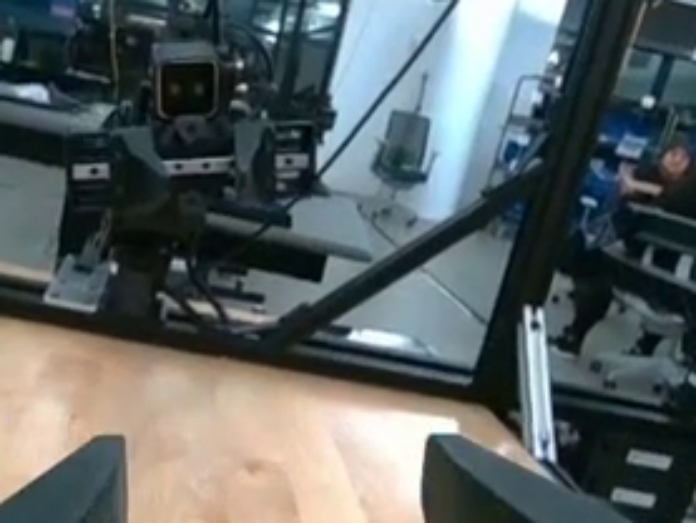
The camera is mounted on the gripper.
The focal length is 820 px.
Estimate the distance from the camera to the spot at pixel (146,358). Answer in millimetres. Number only. -> 700
Tell me how far it is between the spot at pixel (179,310) and the spot at pixel (420,446). Answer in millimetres. Number only. -> 272
What's the 3D distance the spot at pixel (177,240) to the spot at pixel (136,255) in millimetres? Number only. -> 44
I want to know how far the spot at pixel (420,446) is from the camera. Answer in millimetres. Number only. -> 670
For my depth test, please say which of the spot at pixel (649,519) and the spot at pixel (89,313) is the farther object. -> spot at pixel (649,519)
depth of the spot at pixel (136,255)
Answer in millimetres. Number only. -> 749
Along the viewing direction, how far away is the spot at pixel (177,240) in millimetres? Number only. -> 739
Depth reading at the spot at pixel (179,310) in millimetres? Number only. -> 787
